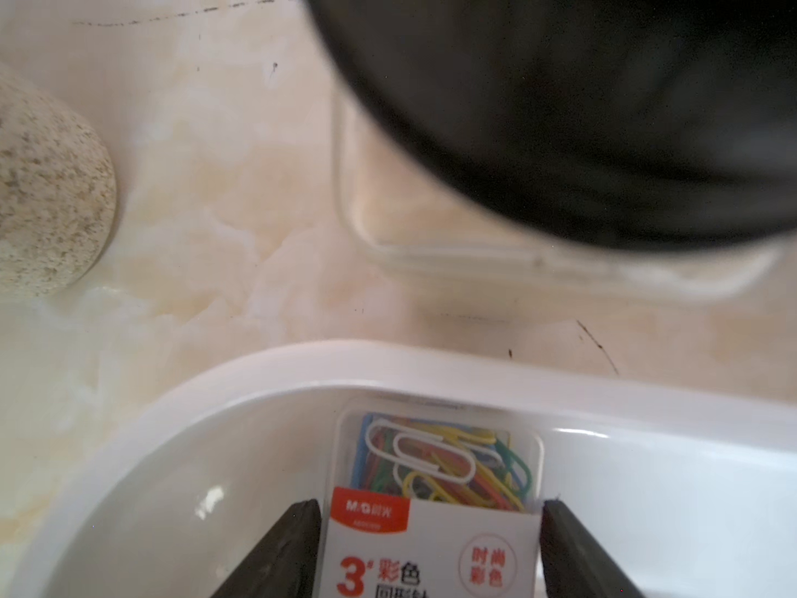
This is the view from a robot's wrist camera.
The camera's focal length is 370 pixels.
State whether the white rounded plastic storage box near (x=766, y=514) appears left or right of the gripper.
right

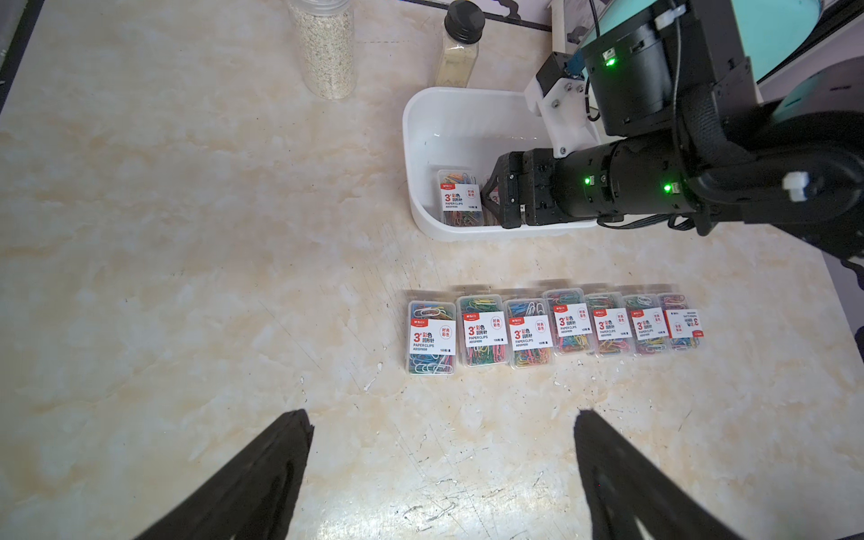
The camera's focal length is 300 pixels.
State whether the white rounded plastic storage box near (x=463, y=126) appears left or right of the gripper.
right

